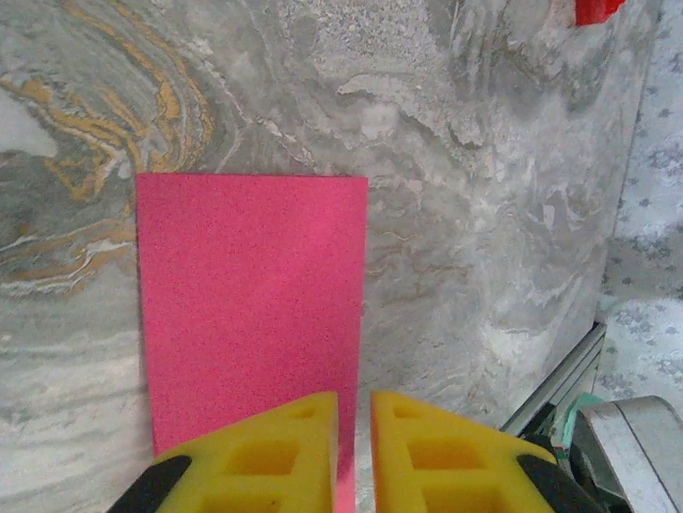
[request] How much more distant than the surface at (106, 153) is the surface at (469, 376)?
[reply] 8.0 inches.
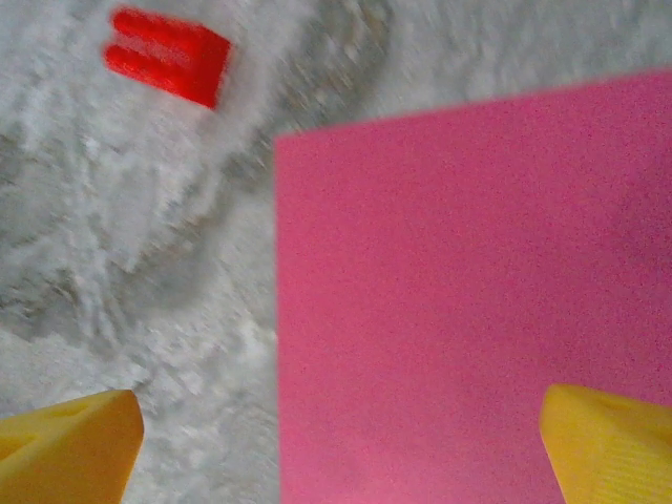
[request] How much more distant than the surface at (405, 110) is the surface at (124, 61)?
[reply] 1.7 inches.
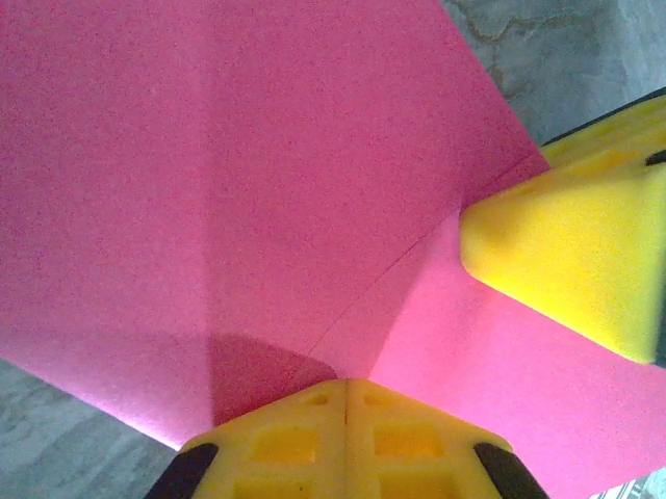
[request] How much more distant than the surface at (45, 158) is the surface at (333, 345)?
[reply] 1.3 inches.
